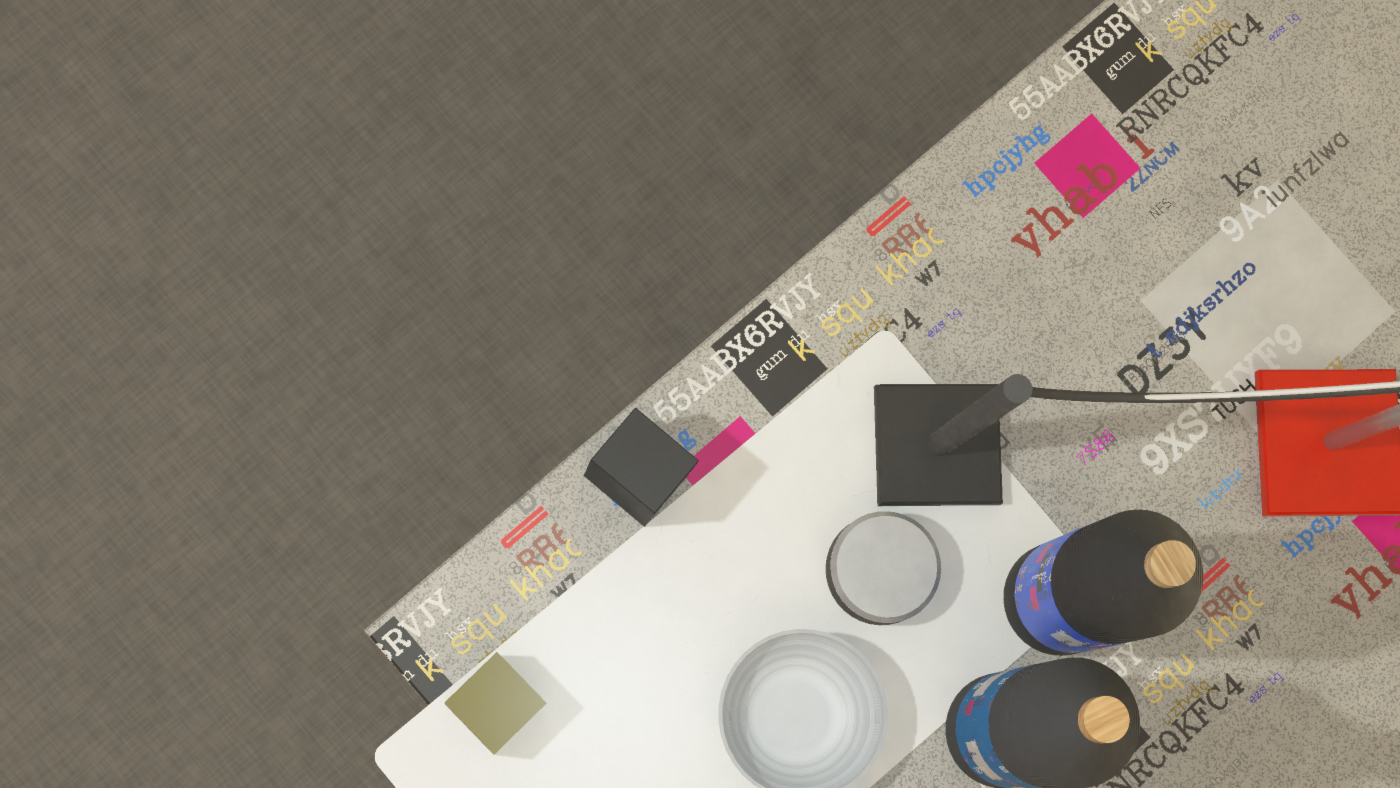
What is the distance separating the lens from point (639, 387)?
102.52 inches

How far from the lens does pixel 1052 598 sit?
1.78 metres

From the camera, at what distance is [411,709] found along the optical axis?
99.59 inches

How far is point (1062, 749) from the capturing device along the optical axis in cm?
165.1

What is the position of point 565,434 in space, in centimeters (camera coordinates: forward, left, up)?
(258.9, 13.9, -4.2)

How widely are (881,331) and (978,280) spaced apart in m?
0.09

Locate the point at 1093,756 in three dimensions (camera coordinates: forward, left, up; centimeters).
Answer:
(164.6, -25.9, -23.9)

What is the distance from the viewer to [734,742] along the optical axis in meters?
1.88

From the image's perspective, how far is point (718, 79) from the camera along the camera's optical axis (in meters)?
2.66

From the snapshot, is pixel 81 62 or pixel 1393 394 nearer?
pixel 1393 394

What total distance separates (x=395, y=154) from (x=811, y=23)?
467 mm

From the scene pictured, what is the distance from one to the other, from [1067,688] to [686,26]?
1199 millimetres

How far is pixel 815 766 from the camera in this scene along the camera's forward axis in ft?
6.20

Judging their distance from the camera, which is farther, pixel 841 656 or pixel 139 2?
pixel 139 2

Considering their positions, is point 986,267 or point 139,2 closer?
point 986,267

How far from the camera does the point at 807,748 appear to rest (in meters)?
1.90

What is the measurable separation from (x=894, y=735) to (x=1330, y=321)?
48.5cm
